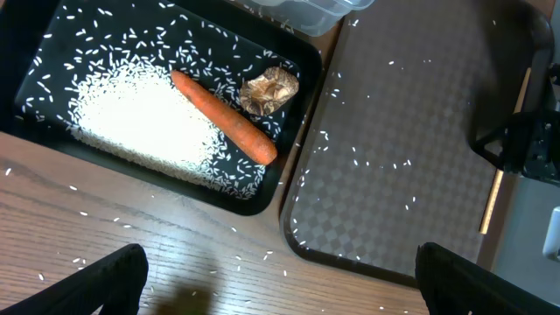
To line the hand up with the black tray at <28, 17>, how far left or right, and how far up or down?
(a) 22.9 cm to the right, 7.5 cm up
(b) 22.9 cm to the left, 7.5 cm up
(c) 22.9 cm to the left, 7.5 cm down
(d) 22.9 cm to the right, 7.5 cm down

b

What is the depth gap between the gripper fingertips and the orange carrot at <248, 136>, along the approach direction only?
(a) 19.8 cm
(b) 28.6 cm

a

Is the orange carrot rightward of where the gripper currently is?
(a) Yes
(b) No

b

What's the forward offset of the black tray at <28, 17> from the fingertips along the tool axis?
(a) 21.3 cm
(b) 40.0 cm

a

